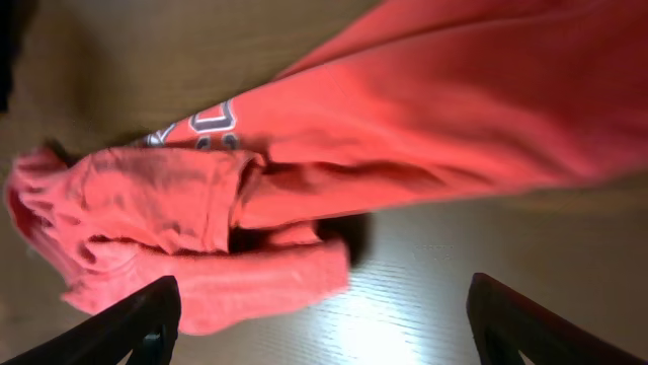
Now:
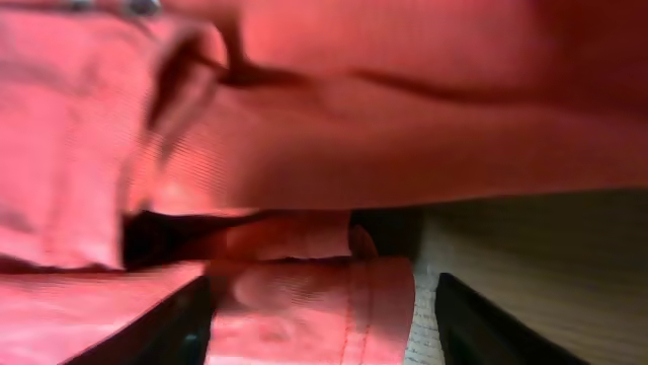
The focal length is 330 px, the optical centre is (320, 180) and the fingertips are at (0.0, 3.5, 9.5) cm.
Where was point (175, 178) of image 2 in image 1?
[248, 212]
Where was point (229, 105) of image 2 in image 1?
[266, 182]
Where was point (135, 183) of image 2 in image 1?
[233, 215]
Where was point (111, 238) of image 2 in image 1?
[225, 238]
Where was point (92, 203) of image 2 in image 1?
[219, 224]
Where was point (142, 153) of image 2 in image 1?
[236, 203]
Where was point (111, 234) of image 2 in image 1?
[225, 237]
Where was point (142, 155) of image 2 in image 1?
[236, 204]
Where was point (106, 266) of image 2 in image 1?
[223, 250]
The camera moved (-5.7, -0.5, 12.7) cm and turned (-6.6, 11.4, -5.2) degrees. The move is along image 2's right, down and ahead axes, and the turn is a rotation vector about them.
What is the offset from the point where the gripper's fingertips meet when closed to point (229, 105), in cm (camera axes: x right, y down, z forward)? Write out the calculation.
Same point in image 1: (266, 182)
Lens distortion: small
With the camera's turn undone = (266, 182) rotated by (6.6, -11.4, 5.2) degrees = (197, 134)
Parallax in x = 197 - 229 = -32 px
Pixels from centre = 197 - 320 = -123 px
Depth = (focal length * move right - pixels from centre * move ahead) / parallax = (330 * (-5.7) - (-123) * 12.7) / (-32) = (-1881 - (-1562.1)) / (-32) = -318.9 / (-32) = 10.0 cm
Right of the camera = (x - centre x) * depth / focal length = (229 - 320) * 10.0 / 330 = -2.8 cm
Down from the camera = (y - centre y) * depth / focal length = (105 - 180) * 10.0 / 330 = -2.3 cm
Offset = (right, down, depth) - fingertips = (-2.8, -2.3, 10.0) - (0.0, 3.5, 9.5) = (-2.8, -5.8, 0.5) cm
Between the fingers? no
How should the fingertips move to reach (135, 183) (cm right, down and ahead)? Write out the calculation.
Same point in image 1: (233, 215)
Lens distortion: small
With the camera's turn undone = (233, 215) rotated by (6.6, -11.4, 5.2) degrees = (157, 166)
Parallax in x = 157 - 135 = 22 px
Pixels from centre = 157 - 320 = -163 px
Depth = (focal length * move right - pixels from centre * move ahead) / parallax = (330 * (-5.7) - (-163) * 12.7) / 22 = (-1881 - (-2070.1)) / 22 = 189.1 / 22 = 8.6 cm
Right of the camera = (x - centre x) * depth / focal length = (135 - 320) * 8.6 / 330 = -4.8 cm
Down from the camera = (y - centre y) * depth / focal length = (183 - 180) * 8.6 / 330 = 0.1 cm
Offset = (right, down, depth) - fingertips = (-4.8, 0.1, 8.6) - (0.0, 3.5, 9.5) = (-4.8, -3.4, -0.9) cm
Between the fingers? no
